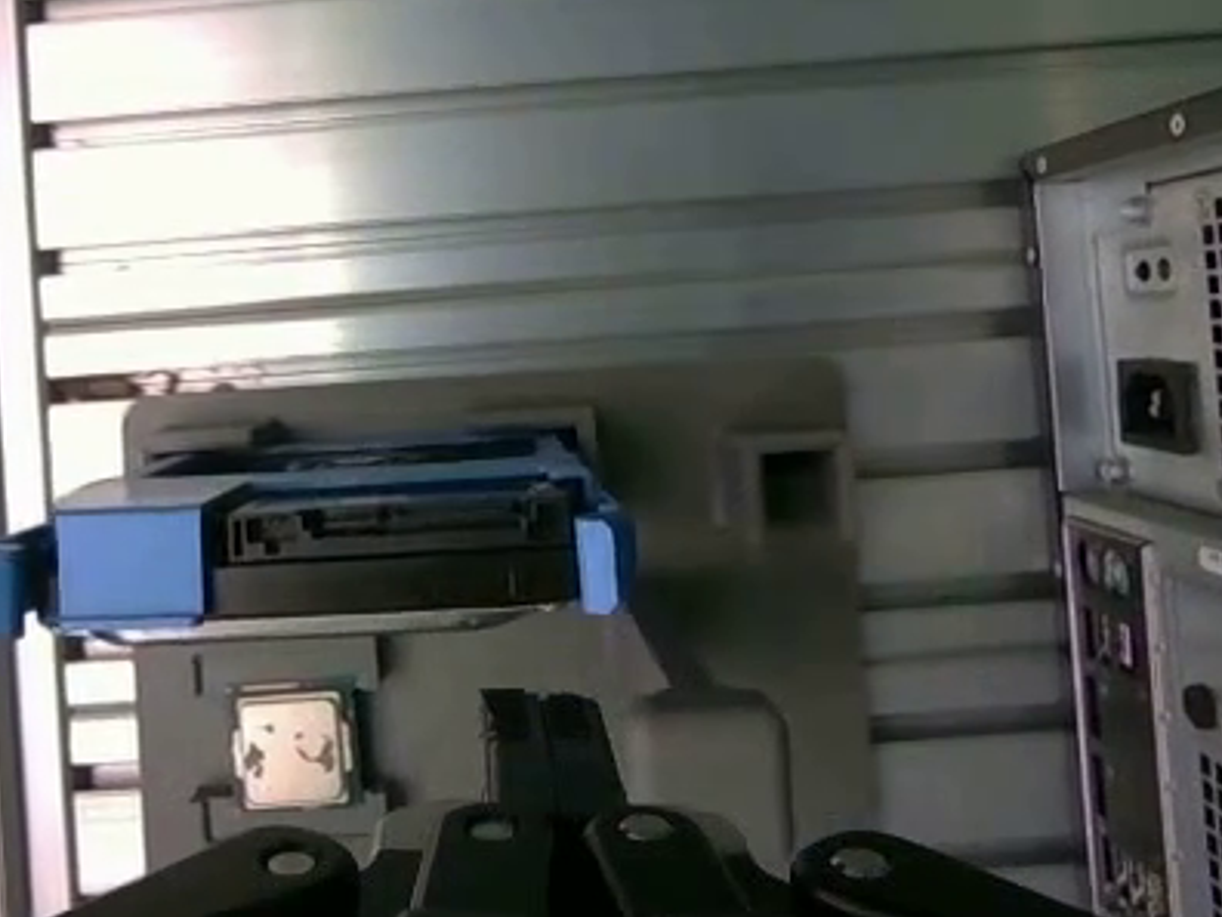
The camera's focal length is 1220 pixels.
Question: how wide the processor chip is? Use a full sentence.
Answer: The estimated width of the processor chip is 34 mm.

